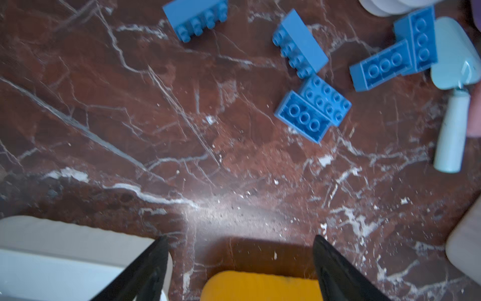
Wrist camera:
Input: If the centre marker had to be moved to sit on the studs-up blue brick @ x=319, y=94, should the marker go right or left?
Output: right
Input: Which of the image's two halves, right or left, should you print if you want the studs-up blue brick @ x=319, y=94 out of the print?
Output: left
